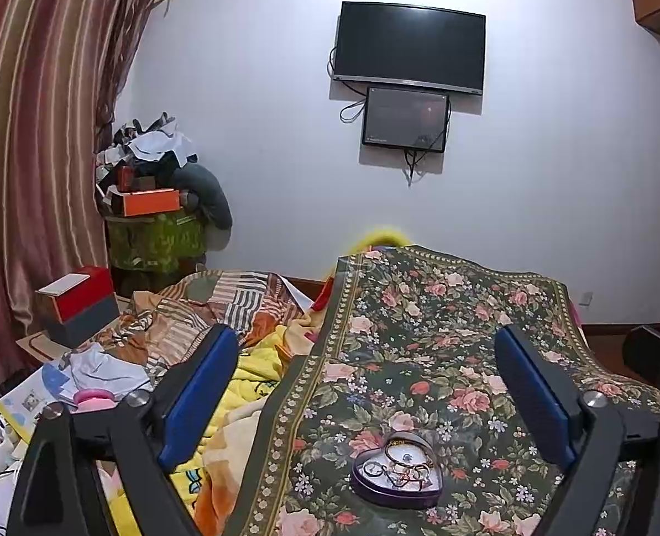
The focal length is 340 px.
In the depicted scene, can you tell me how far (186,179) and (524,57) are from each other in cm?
181.3

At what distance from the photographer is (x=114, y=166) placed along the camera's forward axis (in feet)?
4.743

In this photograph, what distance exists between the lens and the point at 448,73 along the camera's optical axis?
4.344ft

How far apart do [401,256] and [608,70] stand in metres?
1.689

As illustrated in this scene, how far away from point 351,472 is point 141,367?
575 millimetres

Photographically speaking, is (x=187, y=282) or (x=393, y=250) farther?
(x=187, y=282)

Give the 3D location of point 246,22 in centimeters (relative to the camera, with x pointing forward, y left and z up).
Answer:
(146.6, 50.0, 131.8)

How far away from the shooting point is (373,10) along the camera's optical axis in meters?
1.287

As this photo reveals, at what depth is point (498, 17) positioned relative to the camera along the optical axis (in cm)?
122.2

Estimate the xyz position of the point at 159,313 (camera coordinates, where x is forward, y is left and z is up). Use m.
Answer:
(0.909, 0.505, -0.143)

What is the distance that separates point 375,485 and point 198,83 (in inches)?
78.20

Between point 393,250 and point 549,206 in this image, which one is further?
point 549,206

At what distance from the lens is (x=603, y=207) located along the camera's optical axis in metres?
1.414

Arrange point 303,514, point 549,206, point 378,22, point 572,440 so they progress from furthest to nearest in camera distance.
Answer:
point 549,206
point 378,22
point 303,514
point 572,440

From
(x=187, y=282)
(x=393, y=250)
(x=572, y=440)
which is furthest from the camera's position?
(x=187, y=282)

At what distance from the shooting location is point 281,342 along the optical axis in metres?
0.765

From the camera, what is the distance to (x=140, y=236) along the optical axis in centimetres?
144.4

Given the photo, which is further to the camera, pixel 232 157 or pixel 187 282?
pixel 232 157

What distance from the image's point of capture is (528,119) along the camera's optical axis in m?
1.371

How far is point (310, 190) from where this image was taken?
170.0cm

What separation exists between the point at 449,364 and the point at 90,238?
1693 mm

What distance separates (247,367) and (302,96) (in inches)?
55.88

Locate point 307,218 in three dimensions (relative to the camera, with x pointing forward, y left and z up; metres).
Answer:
(1.753, 0.118, 0.255)
